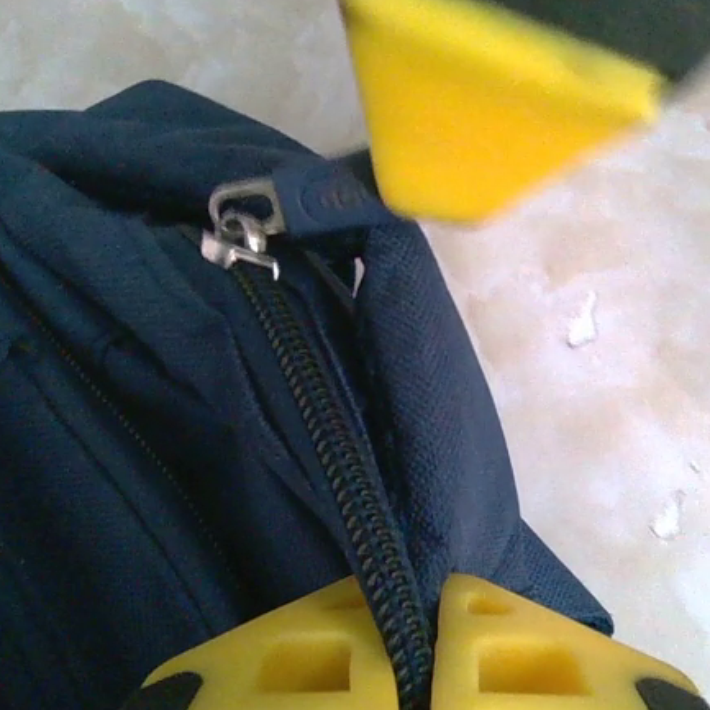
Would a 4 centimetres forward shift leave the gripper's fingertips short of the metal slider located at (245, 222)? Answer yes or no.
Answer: No
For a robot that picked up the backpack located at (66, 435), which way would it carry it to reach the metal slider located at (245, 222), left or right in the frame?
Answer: Right
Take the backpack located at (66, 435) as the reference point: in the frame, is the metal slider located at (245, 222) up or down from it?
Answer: Up
